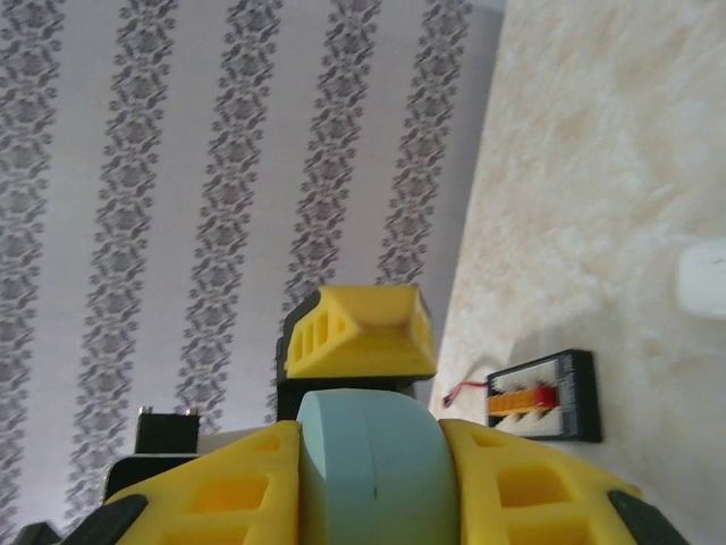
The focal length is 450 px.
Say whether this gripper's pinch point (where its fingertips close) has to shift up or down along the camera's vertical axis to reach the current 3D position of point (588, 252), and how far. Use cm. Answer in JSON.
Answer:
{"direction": "up", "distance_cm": 5.6}

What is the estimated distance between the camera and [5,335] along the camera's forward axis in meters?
0.610

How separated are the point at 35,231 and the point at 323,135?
417 mm

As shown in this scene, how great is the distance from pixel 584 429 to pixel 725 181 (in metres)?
0.182

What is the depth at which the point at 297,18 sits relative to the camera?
62.1cm

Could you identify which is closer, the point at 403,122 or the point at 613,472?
the point at 613,472

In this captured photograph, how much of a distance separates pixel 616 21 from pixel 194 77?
1.671 ft

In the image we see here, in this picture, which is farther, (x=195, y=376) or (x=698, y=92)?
(x=195, y=376)

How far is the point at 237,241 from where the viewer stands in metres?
0.647

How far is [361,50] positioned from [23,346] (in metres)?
0.634

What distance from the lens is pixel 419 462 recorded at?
0.073 m

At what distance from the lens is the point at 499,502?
0.061m

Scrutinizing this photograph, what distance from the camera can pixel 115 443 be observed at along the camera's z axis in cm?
65.1

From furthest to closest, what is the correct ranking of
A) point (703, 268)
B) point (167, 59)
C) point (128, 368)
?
1. point (128, 368)
2. point (167, 59)
3. point (703, 268)

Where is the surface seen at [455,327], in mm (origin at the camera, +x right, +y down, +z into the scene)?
(127, 69, 615)

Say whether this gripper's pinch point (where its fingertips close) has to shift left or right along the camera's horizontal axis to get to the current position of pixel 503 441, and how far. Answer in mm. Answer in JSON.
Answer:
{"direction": "right", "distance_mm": 24}

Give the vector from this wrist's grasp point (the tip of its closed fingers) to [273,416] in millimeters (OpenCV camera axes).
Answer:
(-138, 178, 591)

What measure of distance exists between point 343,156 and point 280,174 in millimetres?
95

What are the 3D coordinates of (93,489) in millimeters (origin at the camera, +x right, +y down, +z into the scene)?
(-400, 315, 654)

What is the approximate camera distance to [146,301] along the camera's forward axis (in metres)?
0.635

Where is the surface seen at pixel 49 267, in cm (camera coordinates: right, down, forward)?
(-43.3, -1.4, 60.9)

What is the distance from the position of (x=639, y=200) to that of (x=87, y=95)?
657 mm

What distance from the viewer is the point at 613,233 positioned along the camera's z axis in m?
0.337

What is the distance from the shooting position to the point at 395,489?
0.068m

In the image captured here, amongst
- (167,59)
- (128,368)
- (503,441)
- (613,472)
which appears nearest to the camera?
(503,441)

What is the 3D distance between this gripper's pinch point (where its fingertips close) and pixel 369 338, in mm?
23

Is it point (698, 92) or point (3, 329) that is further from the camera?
point (3, 329)
